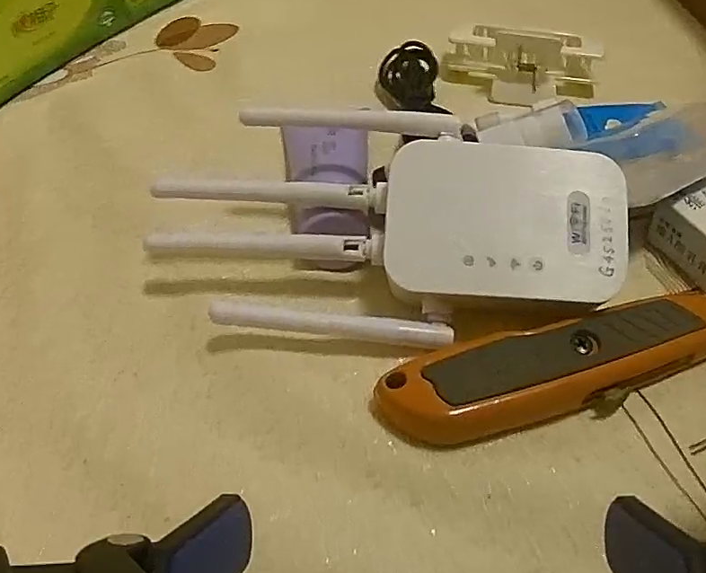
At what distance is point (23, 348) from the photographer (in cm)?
25.9

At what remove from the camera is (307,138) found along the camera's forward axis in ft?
0.990

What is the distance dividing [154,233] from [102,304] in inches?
1.46

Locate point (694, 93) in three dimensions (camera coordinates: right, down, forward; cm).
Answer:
(20.3, -12.1, 35.7)

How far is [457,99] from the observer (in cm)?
35.3

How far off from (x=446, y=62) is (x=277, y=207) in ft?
0.502

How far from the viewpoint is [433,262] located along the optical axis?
229 mm

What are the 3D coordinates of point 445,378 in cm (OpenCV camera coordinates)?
(3.0, 3.0, 21.3)

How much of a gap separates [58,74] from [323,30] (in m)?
0.182

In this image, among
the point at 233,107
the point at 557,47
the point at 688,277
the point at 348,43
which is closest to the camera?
the point at 688,277

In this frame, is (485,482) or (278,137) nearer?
(485,482)

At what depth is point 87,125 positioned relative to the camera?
363mm

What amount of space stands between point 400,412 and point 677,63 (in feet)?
1.045

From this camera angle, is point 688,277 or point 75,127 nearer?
point 688,277

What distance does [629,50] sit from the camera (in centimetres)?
39.0

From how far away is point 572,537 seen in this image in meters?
0.191

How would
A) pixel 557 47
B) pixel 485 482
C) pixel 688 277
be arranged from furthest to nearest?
1. pixel 557 47
2. pixel 688 277
3. pixel 485 482

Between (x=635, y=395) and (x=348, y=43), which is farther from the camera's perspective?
(x=348, y=43)

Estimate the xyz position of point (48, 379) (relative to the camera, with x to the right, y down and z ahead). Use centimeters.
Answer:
(-12.2, 3.5, 24.6)

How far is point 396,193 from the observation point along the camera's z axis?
23.6 centimetres

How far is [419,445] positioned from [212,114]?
227 mm

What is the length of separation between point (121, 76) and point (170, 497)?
0.946 ft

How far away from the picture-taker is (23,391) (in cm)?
24.4
